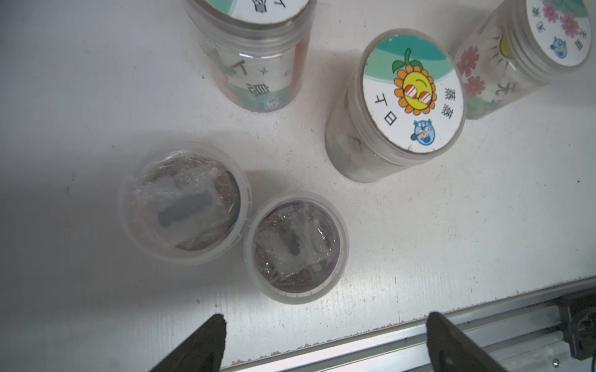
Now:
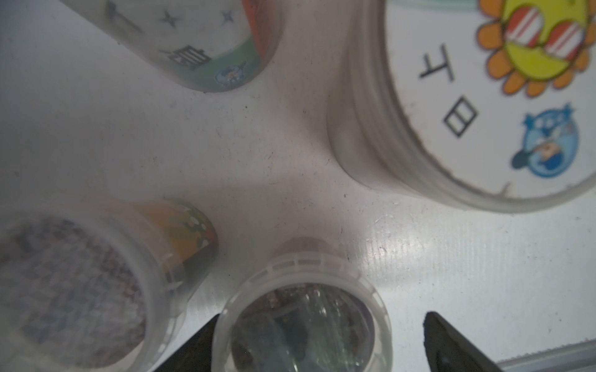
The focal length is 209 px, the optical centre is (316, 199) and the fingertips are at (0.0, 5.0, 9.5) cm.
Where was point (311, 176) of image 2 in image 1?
[314, 169]
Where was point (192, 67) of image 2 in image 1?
[257, 94]
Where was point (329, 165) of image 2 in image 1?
[325, 163]
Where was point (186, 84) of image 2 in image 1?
[242, 105]
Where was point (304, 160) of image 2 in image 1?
[310, 158]
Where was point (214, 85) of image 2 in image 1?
[261, 107]
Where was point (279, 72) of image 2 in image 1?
[298, 106]
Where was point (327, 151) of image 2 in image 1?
[325, 154]
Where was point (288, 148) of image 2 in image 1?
[300, 150]
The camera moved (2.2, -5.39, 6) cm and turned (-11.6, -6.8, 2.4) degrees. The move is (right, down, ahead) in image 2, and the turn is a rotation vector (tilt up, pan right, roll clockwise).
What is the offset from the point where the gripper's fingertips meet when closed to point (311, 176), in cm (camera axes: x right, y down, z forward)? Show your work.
Same point in image 1: (314, 169)
Lens distortion: small
Without the rotation = (314, 169) rotated by (11.6, 6.8, -2.4) degrees = (337, 123)
Shift in y = 123 − 176 = -53 px
Pixels from centre = 123 − 199 = -76 px
Depth = (focal length × move down − pixels from centre × move ahead) ÷ shift = (209 × (-5.39) − (-76) × 6) ÷ (-53) = (-1126.51 − (-456)) ÷ (-53) = -670.51 ÷ (-53) = 12.7 cm
Right of the camera = (x − centre x) × depth ÷ focal length = (311 − 316) × 12.7 ÷ 209 = -0.3 cm
Down from the camera = (y − centre y) × depth ÷ focal length = (176 − 199) × 12.7 ÷ 209 = -1.4 cm
From the fingertips = (right, down, depth) − fingertips = (-0.3, -1.4, 12.7) − (0.0, 5.0, 9.5) = (-0.3, -6.4, 3.2) cm
If I closed now, would that point be between the fingertips? no
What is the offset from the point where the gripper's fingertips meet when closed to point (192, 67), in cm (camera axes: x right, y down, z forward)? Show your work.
Same point in image 1: (257, 94)
Lens distortion: small
Without the rotation = (257, 94) rotated by (11.6, 6.8, -2.4) degrees = (271, 41)
Shift in x = 271 − 192 = 79 px
Pixels from centre = 271 − 316 = -45 px
Depth = (focal length × move right − pixels from centre × move ahead) ÷ shift = (209 × 2.2 − (-45) × 6) ÷ 79 = (459.8 − (-270)) ÷ 79 = 729.8 ÷ 79 = 9.2 cm
Right of the camera ≈ -5.5 cm
Down from the camera ≈ -5.5 cm
From the fingertips = (right, down, depth) − fingertips = (-5.5, -5.5, 9.2) − (0.0, 5.0, 9.5) = (-5.5, -10.5, -0.3) cm
If I closed now, would that point be between the fingertips? no
